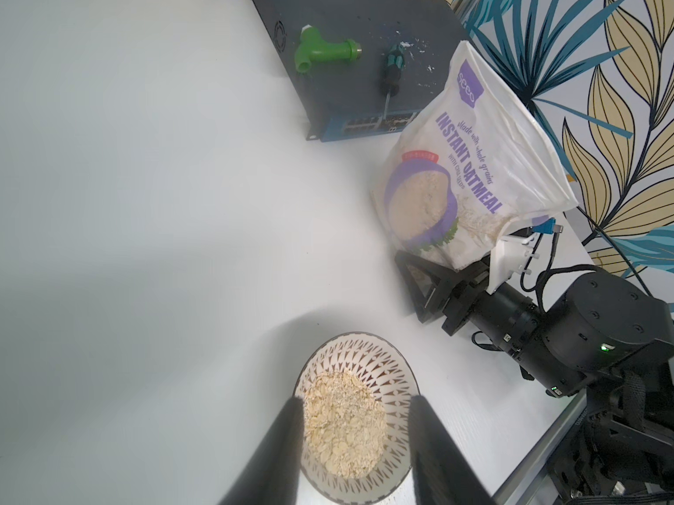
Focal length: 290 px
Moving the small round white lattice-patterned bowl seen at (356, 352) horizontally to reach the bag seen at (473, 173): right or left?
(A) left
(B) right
(B) right
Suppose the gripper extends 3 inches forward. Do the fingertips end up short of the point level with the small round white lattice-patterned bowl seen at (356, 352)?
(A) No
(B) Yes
(B) Yes
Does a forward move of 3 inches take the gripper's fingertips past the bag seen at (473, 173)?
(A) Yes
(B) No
(B) No
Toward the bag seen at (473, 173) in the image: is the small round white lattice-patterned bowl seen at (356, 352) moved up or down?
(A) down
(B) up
(B) up
